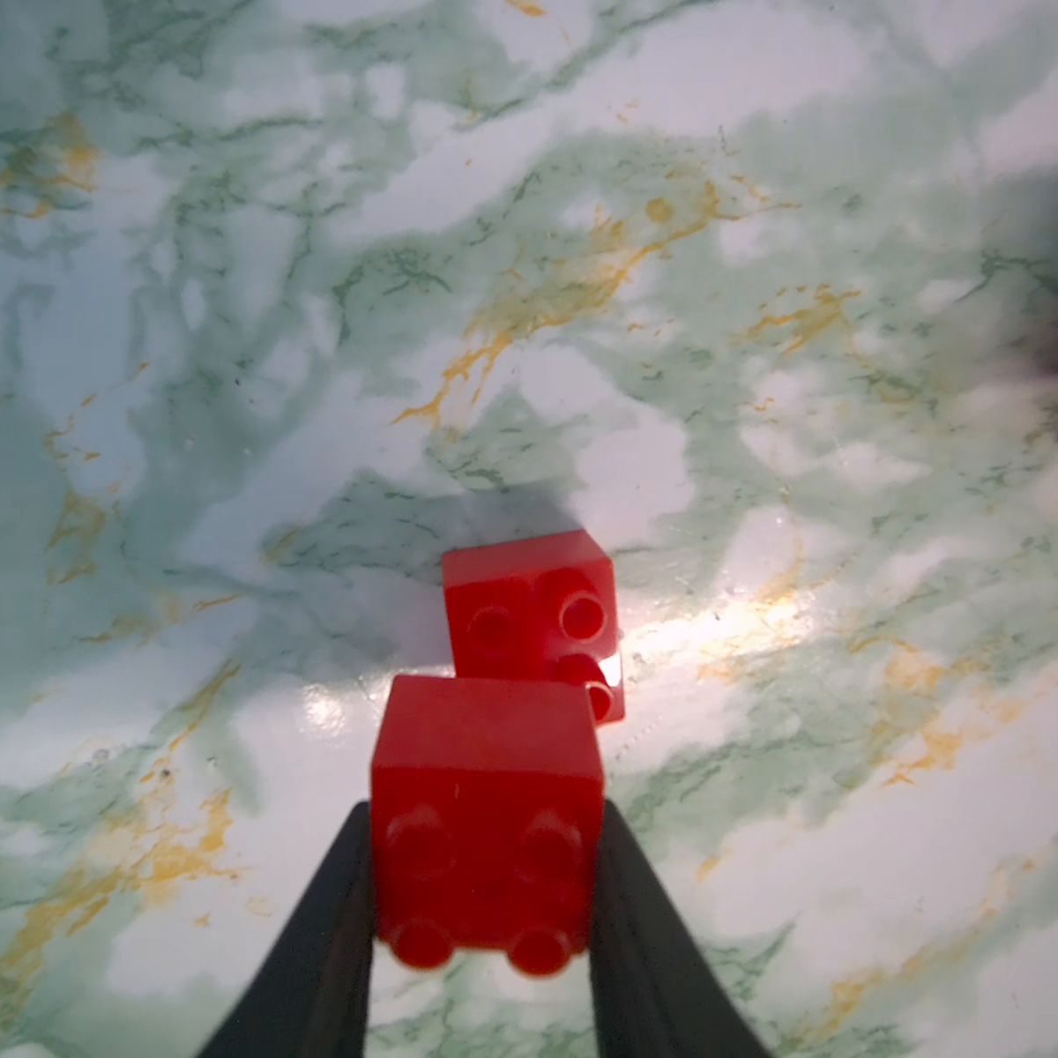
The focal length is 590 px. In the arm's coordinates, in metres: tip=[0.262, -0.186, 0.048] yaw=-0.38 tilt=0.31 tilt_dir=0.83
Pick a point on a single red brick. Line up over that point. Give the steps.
Single red brick: at (481, 759)
Where the gripper would land: (471, 832)
Offset right in the picture ≈ 0.000 m
Offset up in the picture ≈ 0.018 m
Picture right, in the arm's axes = (cos(yaw), sin(yaw)) = (cos(-0.38), sin(-0.38)) = (0.929, -0.371)
Picture up, in the arm's axes = (-sin(yaw), cos(yaw)) = (0.371, 0.929)
Move = offset right × picture right + offset up × picture up = 0.000 × (0.929, -0.371) + 0.018 × (0.371, 0.929) = (0.007, 0.017) m
Target = tip + move = (0.262, -0.186) + (0.007, 0.017) = (0.269, -0.169) m
Distance to move = √(0.007² + 0.017²) = 0.018 m
Lined up already (within 0.02 m)? 0.018 < 0.02, so yes
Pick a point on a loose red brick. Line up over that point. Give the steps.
Loose red brick: at (525, 602)
Where the gripper would land: (471, 832)
Offset right in the picture ≈ 0.013 m
Offset up in the picture ≈ 0.029 m
Picture right, in the arm's axes = (cos(yaw), sin(yaw)) = (cos(-0.38), sin(-0.38)) = (0.929, -0.371)
Picture up, in the arm's axes = (-sin(yaw), cos(yaw)) = (0.371, 0.929)
Move = offset right × picture right + offset up × picture up = 0.013 × (0.929, -0.371) + 0.029 × (0.371, 0.929) = (0.023, 0.022) m
Target = tip + move = (0.262, -0.186) + (0.023, 0.022) = (0.285, -0.164) m
Distance to move = √(0.023² + 0.022²) = 0.032 m
Lined up already (within 0.02 m)? 0.032 ≥ 0.02, so no
